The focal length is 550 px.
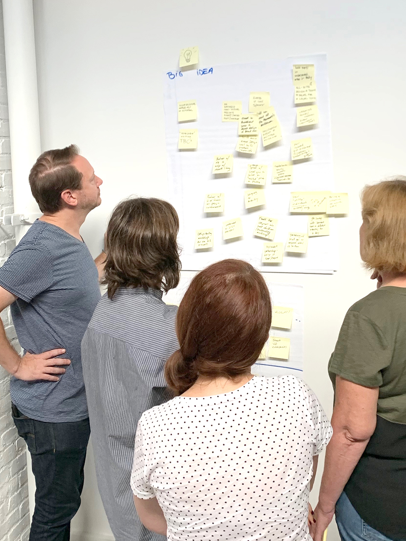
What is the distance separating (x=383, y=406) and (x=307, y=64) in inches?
50.0

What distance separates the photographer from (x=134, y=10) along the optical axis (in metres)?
2.20

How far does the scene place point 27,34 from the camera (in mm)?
2198

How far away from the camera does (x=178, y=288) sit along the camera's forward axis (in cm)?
228

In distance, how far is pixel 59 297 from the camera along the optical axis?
1.87m

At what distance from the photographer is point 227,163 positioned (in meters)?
2.13

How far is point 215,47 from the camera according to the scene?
6.87ft

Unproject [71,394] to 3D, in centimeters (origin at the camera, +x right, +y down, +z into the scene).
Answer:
(-46, 43, 193)

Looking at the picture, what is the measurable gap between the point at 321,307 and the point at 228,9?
118 cm

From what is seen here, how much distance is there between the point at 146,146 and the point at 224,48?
50 centimetres

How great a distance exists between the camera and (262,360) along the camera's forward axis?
2.18 meters

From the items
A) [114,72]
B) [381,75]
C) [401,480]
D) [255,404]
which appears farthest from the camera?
[114,72]

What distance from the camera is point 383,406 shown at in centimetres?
127

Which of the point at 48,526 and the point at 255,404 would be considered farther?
the point at 48,526

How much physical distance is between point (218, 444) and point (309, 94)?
4.60 ft

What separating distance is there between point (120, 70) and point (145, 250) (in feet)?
3.76

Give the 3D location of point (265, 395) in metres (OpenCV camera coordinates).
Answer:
(0.12, 0.24, 1.05)

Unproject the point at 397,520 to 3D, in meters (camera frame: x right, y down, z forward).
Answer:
(0.46, 0.58, 1.28)

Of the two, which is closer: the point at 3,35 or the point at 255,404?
the point at 255,404

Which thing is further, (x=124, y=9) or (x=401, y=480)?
(x=124, y=9)

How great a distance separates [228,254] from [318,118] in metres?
0.62

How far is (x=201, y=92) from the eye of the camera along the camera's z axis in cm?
214

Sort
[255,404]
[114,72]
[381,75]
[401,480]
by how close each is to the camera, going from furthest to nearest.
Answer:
[114,72]
[381,75]
[401,480]
[255,404]
